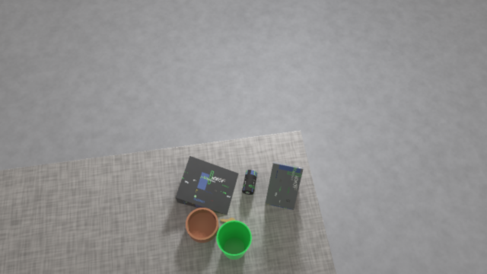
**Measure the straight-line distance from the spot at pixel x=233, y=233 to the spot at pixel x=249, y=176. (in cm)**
About 16 cm.

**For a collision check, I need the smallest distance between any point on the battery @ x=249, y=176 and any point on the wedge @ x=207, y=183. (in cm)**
About 2 cm.

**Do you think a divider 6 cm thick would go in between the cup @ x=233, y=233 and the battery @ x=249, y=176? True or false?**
True.

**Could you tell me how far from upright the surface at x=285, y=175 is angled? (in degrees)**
About 36°.

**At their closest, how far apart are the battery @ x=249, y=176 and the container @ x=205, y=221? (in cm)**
About 10 cm.

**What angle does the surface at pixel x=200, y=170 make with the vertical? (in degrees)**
About 73°.

